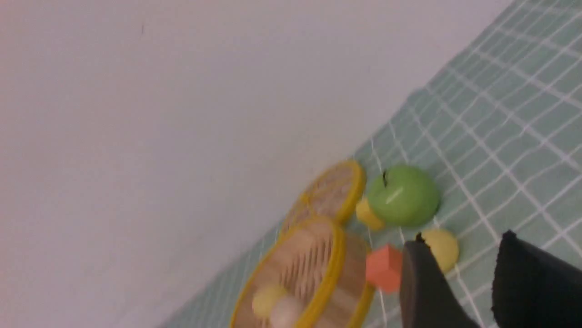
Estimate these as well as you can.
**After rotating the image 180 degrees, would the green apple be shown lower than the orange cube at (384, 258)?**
Yes.

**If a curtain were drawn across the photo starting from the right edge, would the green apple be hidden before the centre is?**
Yes.

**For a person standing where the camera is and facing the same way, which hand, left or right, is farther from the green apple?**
Left.

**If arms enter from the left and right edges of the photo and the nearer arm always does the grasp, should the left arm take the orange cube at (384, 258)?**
No.

